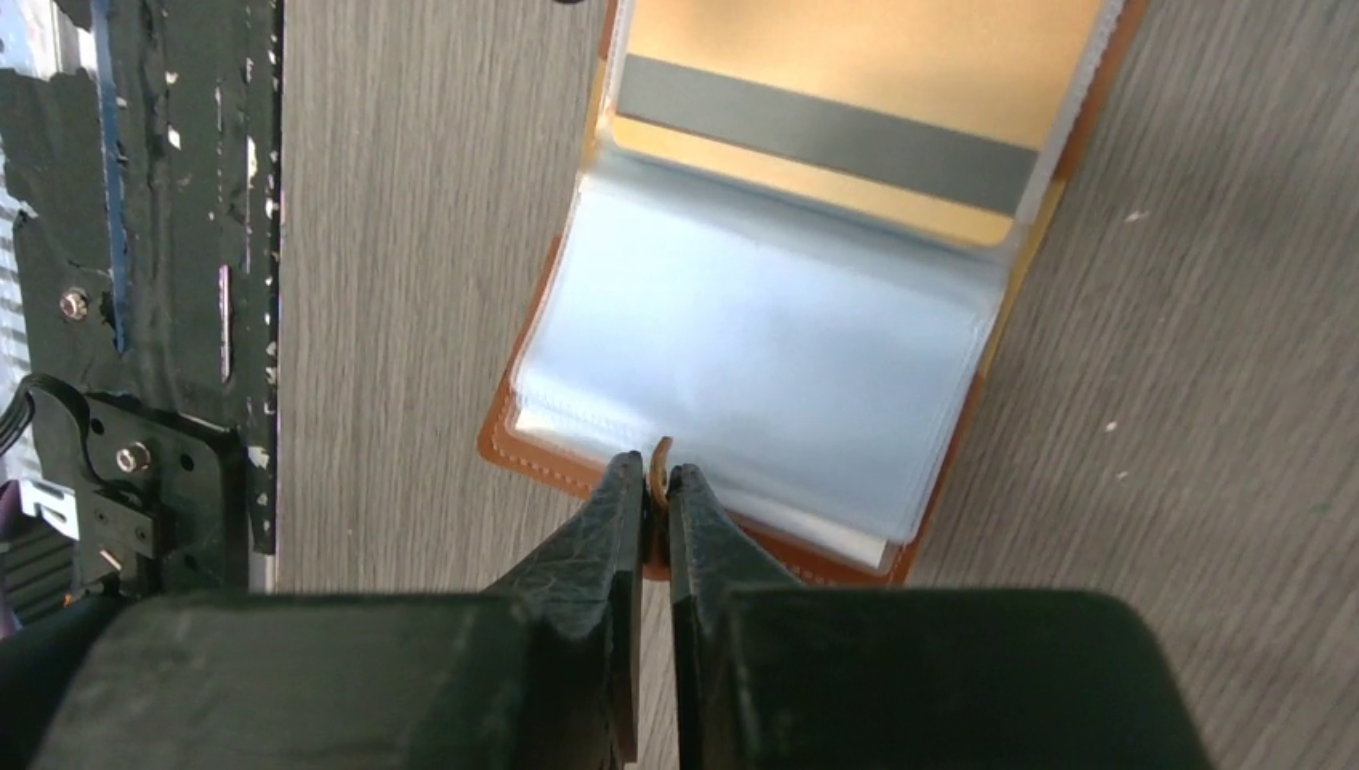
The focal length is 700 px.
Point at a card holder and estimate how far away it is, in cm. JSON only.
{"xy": [766, 321], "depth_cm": 14.2}
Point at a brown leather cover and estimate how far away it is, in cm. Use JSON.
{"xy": [512, 449], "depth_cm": 16.4}
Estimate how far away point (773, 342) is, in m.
0.142
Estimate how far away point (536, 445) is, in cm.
16.0
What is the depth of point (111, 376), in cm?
23.7
